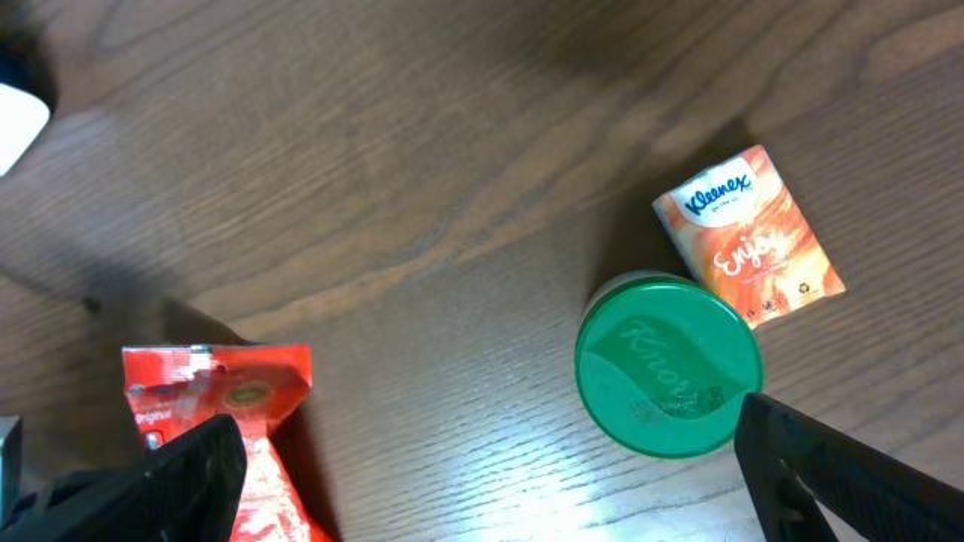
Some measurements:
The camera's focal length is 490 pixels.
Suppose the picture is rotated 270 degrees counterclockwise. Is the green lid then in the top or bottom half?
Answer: Bottom.
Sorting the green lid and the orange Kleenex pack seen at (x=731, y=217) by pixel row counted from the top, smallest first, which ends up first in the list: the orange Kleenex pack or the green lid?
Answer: The orange Kleenex pack.
